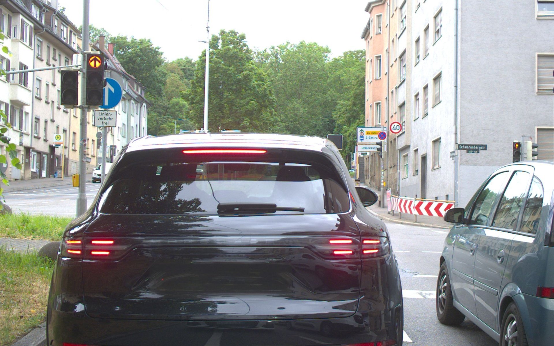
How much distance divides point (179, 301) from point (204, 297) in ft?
0.44

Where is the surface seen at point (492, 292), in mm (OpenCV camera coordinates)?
(1629, 917, 7399)

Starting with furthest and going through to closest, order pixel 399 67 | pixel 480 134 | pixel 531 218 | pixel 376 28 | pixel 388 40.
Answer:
1. pixel 376 28
2. pixel 388 40
3. pixel 399 67
4. pixel 480 134
5. pixel 531 218

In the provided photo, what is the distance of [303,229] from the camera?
4994mm

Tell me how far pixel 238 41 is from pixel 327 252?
58023 millimetres

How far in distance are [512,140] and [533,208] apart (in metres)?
30.0

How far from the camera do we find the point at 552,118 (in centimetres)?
3594

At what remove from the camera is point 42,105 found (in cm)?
7288

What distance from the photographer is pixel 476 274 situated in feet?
26.7

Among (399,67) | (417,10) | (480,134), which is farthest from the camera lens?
(399,67)

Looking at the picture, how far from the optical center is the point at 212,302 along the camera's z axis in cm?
492

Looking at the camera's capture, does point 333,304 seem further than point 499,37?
No

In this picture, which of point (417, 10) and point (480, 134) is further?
point (417, 10)

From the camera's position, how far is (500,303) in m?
7.25

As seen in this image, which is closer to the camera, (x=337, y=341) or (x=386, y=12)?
(x=337, y=341)

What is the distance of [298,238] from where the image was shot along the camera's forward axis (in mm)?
4924

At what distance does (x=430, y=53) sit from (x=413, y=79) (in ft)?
15.5

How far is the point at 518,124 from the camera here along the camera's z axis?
36.0 meters

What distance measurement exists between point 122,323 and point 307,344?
3.04 ft

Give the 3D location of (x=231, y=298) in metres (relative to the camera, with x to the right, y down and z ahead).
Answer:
(-0.21, 0.62, 4.80)

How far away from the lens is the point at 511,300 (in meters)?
6.94

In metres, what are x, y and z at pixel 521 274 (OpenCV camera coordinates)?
(1.66, 0.71, 6.68)

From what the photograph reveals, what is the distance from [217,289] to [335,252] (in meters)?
0.62
